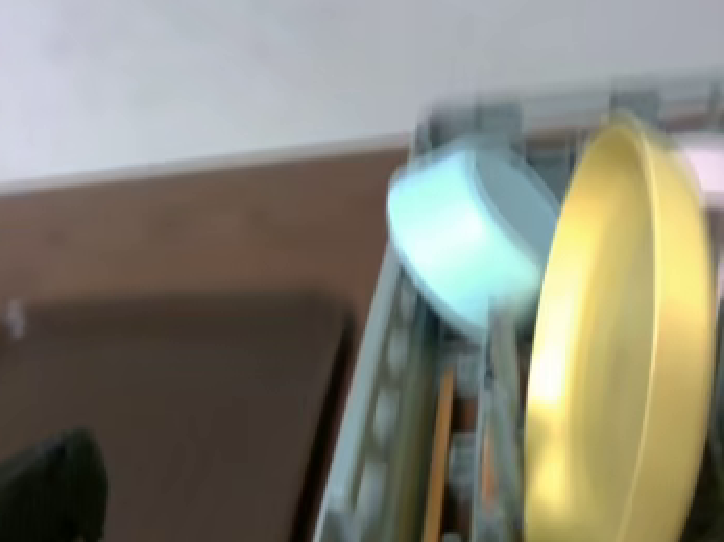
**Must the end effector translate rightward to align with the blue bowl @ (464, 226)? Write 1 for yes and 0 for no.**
1

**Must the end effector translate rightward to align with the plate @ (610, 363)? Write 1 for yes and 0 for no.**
1

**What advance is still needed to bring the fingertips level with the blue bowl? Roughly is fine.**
241 mm

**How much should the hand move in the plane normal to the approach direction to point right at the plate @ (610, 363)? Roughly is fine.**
right 78 mm / down 101 mm

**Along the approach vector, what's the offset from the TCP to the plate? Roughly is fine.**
171 mm

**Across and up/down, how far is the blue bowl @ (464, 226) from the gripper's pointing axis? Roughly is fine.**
right 18 mm / down 67 mm

